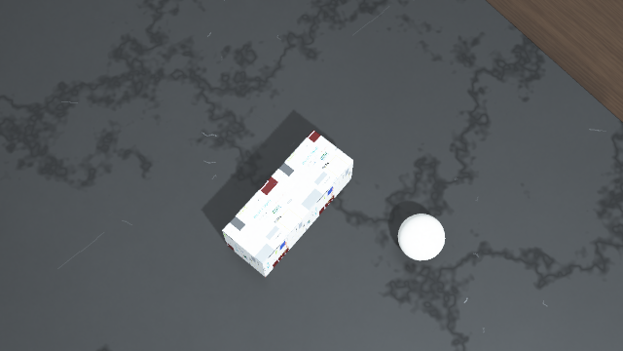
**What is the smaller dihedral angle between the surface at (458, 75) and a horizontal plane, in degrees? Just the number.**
0

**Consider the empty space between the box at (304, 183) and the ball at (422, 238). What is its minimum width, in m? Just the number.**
0.063

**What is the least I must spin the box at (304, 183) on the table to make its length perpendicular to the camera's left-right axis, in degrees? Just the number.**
40

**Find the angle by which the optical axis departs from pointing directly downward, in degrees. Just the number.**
21

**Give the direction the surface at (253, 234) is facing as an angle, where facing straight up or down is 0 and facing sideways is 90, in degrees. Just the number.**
0

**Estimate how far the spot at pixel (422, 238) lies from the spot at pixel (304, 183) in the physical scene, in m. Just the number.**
0.108

